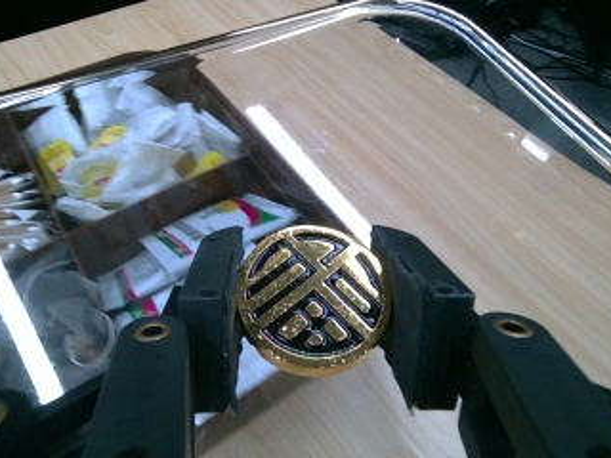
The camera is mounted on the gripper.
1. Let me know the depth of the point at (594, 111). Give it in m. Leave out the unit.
1.484
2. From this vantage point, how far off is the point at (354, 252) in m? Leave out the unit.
0.094
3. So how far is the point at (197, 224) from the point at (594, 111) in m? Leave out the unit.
1.666
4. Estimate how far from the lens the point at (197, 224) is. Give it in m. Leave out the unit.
0.244
